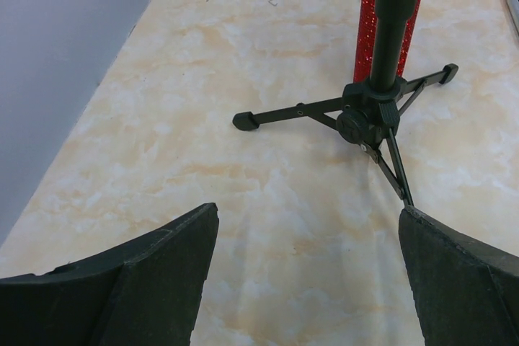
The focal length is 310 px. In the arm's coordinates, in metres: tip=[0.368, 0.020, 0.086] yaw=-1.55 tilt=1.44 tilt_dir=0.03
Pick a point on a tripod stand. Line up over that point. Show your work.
Tripod stand: at (366, 122)
Going straight down, the gripper lands at: (313, 259)
Error right in the picture ≈ 0.036 m
Error up in the picture ≈ 0.062 m
Picture right, in the arm's axes = (cos(yaw), sin(yaw)) = (cos(-1.55), sin(-1.55)) = (0.021, -1.000)
Picture up, in the arm's axes = (-sin(yaw), cos(yaw)) = (1.000, 0.021)
Move = error right × picture right + error up × picture up = 0.036 × (0.021, -1.000) + 0.062 × (1.000, 0.021) = (0.063, -0.035) m
New position = tip + move = (0.368, 0.020) + (0.063, -0.035) = (0.431, -0.015) m
Distance to move = √(0.063² + (-0.035)²) = 0.072 m
Lined up before moving (within 0.02 m)? 0.072 ≥ 0.02, so no
